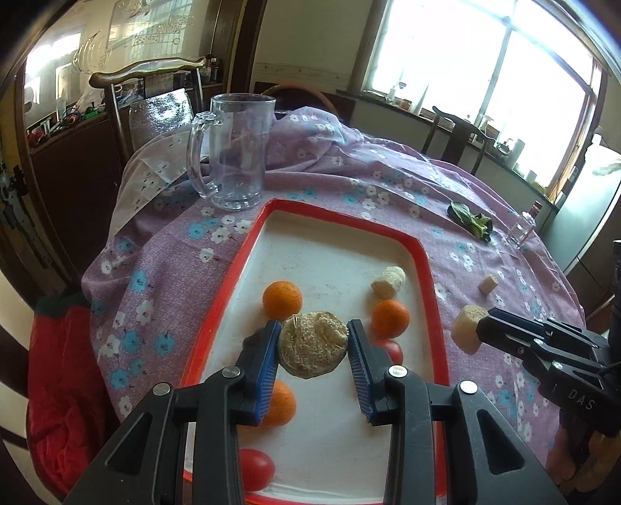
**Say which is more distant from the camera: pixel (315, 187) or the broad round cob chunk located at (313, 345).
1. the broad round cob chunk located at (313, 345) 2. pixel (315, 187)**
2

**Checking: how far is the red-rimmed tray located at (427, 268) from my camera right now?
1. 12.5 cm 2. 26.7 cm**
2

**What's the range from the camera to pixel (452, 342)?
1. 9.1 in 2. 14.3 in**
1

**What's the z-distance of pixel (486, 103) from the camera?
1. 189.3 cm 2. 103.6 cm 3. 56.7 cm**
2

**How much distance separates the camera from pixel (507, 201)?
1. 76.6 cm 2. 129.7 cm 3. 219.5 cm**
2

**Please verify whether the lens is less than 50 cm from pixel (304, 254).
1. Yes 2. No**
1

